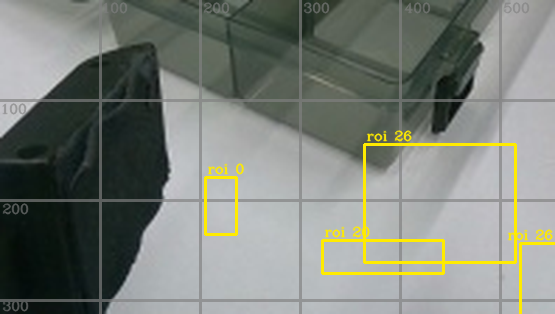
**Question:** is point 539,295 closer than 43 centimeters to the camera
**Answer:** yes

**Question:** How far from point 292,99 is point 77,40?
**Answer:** 10.6 centimeters

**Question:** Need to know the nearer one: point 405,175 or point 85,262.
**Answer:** point 85,262

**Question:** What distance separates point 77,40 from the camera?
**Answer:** 26.1 centimeters

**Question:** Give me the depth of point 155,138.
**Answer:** 10.4 centimeters

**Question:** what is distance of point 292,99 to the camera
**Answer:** 21.3 centimeters

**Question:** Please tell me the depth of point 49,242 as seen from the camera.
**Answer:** 7.8 centimeters

